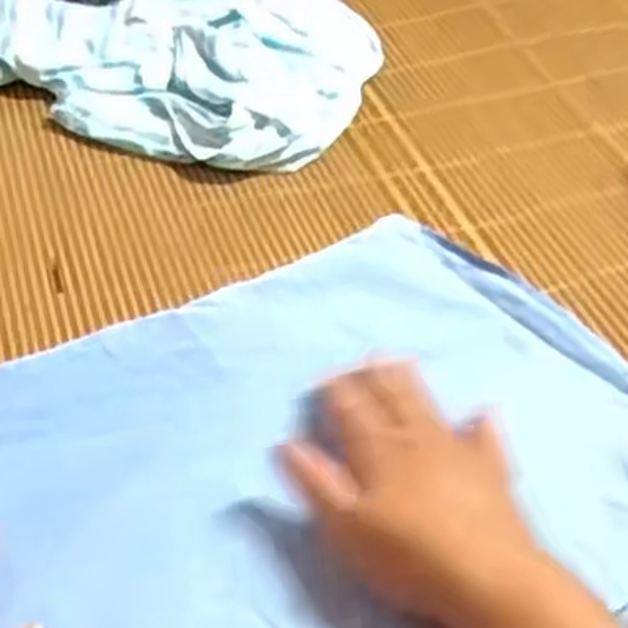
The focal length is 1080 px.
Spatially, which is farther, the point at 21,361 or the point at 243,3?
the point at 243,3

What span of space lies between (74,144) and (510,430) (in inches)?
14.12

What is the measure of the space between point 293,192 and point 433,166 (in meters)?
0.110

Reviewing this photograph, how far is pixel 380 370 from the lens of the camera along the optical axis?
0.597 m

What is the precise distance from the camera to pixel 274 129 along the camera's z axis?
74.3 centimetres

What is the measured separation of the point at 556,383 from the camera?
0.620 m

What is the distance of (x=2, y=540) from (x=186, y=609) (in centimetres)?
9.7

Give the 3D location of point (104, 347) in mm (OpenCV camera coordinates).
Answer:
(-115, 18, 595)

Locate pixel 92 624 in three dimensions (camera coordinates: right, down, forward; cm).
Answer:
(-10.0, 13.9, 49.4)

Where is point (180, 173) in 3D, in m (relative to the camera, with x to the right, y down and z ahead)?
(-0.091, -0.096, 0.734)

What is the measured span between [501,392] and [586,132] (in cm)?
28.8

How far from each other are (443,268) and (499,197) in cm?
11.6

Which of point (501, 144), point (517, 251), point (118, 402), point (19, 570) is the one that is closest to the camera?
point (19, 570)

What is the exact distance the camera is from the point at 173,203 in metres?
0.715

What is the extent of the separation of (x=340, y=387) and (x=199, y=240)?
0.170 m

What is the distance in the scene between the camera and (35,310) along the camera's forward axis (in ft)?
2.079

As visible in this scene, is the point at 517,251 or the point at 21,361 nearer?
the point at 21,361

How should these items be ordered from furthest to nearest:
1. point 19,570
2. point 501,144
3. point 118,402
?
point 501,144 > point 118,402 > point 19,570

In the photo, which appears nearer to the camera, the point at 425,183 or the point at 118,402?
the point at 118,402

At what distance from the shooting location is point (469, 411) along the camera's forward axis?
604 millimetres

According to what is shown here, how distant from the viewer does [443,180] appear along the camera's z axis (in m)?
0.767

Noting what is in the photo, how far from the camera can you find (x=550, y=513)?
1.837 feet

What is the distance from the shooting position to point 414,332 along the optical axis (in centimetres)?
63.2
